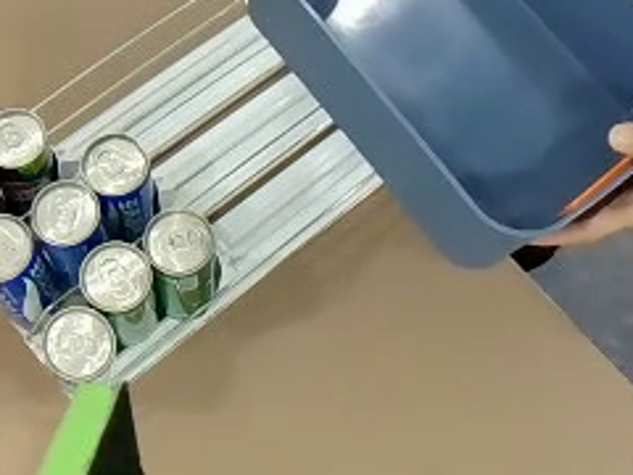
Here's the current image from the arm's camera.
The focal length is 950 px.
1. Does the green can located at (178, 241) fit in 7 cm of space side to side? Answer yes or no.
yes
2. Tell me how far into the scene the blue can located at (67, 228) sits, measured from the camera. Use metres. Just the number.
0.660
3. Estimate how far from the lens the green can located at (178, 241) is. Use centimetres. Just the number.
67.1
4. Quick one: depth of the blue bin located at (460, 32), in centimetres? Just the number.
69.6
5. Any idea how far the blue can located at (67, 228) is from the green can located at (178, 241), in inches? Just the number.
3.2
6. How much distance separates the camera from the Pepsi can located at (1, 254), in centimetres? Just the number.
64.4
